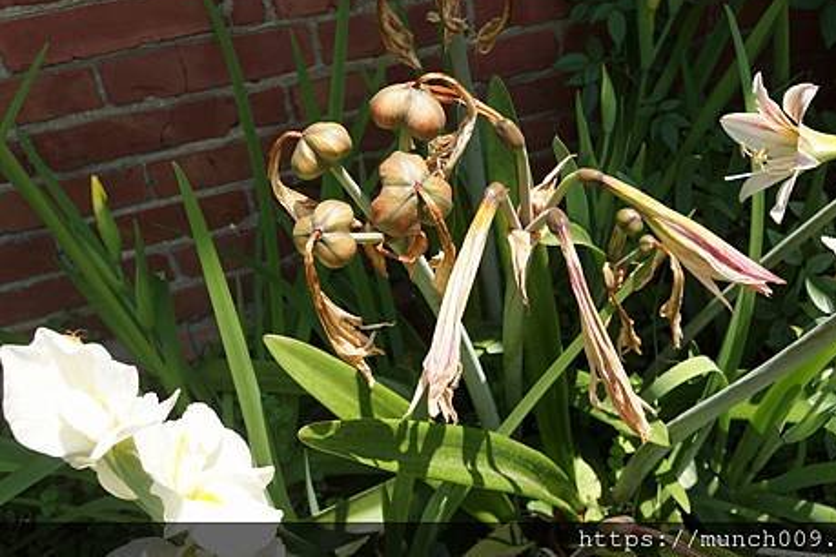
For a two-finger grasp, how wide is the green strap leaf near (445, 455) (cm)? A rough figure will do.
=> 4
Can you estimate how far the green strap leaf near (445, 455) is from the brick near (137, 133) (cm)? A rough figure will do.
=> 53
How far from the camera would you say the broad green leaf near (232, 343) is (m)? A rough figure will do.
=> 1.14
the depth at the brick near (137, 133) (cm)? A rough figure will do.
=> 146
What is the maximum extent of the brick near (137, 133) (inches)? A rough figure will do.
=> 8
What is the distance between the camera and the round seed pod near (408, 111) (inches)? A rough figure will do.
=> 38
